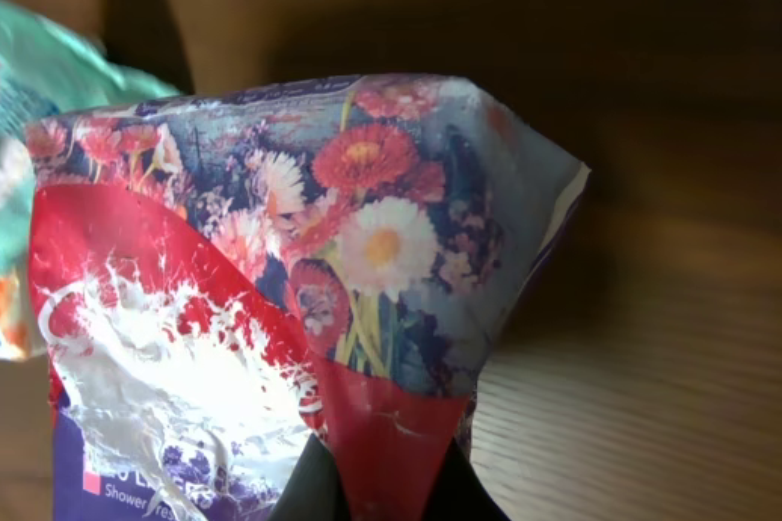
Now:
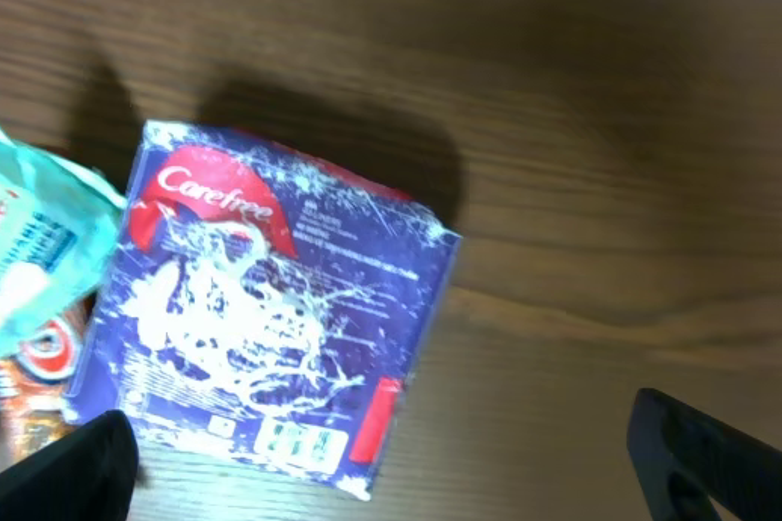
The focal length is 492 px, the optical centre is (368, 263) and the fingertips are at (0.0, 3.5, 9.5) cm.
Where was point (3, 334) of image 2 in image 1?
[8, 214]
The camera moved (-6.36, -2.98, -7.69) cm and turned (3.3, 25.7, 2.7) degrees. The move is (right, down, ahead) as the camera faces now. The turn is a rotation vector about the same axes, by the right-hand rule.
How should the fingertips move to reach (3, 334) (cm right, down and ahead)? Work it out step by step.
Same point in image 1: (8, 214)
Lens distortion: small
Without the rotation = (8, 214) rotated by (-3.3, -25.7, -2.7) degrees = (-552, 255)
Shift in x = -552 - 3 = -555 px
Pixels from centre = -552 - 368 = -920 px
Depth = (focal length * move right - pixels from centre * move ahead) / shift = (492 * (-6.36) - (-920) * (-7.69)) / (-555) = (-3129.12 - 7074.8) / (-555) = -10203.92 / (-555) = 18.4 cm
Right of the camera ~ -13.8 cm
Down from the camera ~ 2.7 cm
Offset = (right, down, depth) - fingertips = (-13.8, 2.7, 18.4) - (0.0, 3.5, 9.5) = (-13.8, -0.8, 8.9) cm
Would the fingertips close on that exact spot? no
